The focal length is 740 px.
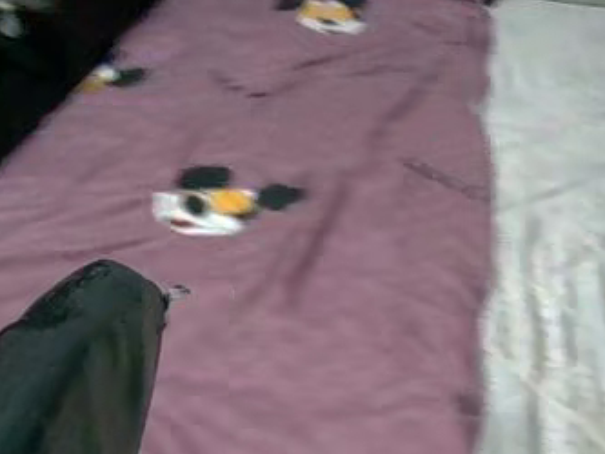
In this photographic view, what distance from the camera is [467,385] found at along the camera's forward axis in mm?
517

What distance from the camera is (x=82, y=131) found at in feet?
2.69

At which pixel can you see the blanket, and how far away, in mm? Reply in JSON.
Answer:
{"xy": [311, 207], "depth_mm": 701}

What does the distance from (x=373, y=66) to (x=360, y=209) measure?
13.32 inches

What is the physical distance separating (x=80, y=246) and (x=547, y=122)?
58.6cm

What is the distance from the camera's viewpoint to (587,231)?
28.90 inches

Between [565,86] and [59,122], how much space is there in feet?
2.16

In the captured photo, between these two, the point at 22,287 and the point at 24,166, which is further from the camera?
the point at 24,166

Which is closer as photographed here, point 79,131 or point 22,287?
point 22,287

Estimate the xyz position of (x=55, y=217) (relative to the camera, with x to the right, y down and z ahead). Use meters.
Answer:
(-0.224, -0.008, 0.689)

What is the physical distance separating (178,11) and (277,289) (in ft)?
2.02

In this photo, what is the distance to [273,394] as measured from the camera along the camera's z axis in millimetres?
512

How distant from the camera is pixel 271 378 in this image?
0.52m

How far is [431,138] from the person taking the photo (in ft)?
2.68

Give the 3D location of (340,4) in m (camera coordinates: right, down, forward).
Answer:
(0.057, -0.327, 1.115)

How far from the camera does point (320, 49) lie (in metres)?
1.00

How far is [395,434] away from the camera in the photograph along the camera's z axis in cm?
47.6

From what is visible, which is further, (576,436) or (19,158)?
(19,158)
